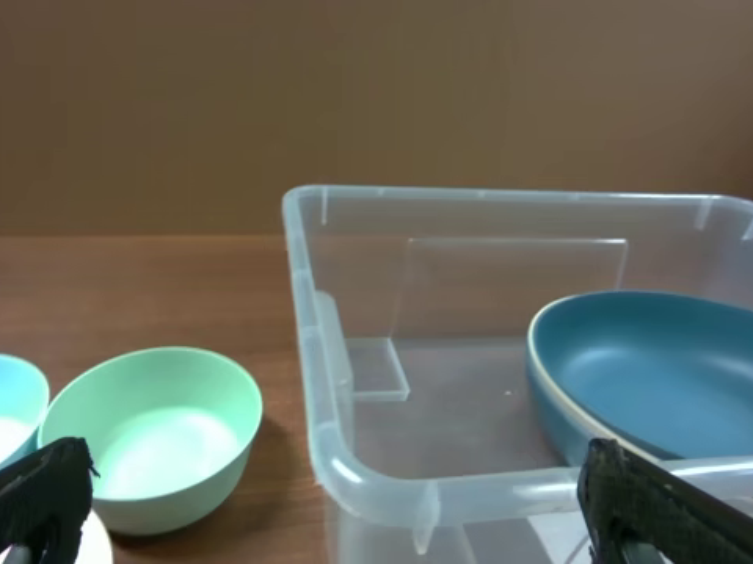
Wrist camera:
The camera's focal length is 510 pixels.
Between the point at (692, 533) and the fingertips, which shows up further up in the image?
the fingertips
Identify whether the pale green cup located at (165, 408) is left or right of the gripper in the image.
left
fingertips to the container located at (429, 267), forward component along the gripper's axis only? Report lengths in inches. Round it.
12 in
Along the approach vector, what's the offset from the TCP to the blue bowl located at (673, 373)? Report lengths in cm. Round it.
23 cm
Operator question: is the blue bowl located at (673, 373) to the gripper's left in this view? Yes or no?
no
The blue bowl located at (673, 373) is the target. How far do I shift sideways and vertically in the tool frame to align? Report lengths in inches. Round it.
10 in to the right; 6 in down
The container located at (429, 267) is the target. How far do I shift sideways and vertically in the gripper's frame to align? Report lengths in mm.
71 mm to the right; 94 mm down
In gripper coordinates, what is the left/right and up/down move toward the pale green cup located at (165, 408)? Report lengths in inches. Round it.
5 in to the left; 6 in down
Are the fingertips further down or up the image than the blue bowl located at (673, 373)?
down
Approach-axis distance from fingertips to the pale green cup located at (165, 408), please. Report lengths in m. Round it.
0.20 m
